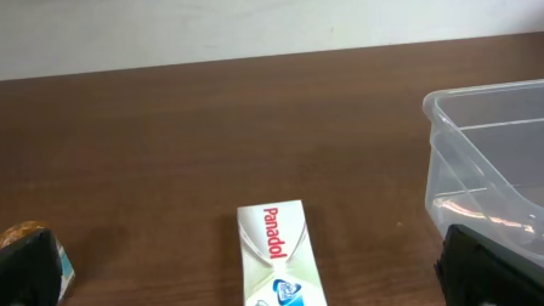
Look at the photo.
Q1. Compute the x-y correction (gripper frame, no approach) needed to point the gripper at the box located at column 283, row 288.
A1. Shift 0.019 m right and 0.130 m down.

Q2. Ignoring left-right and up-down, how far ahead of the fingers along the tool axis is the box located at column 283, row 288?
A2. Still 0.096 m.

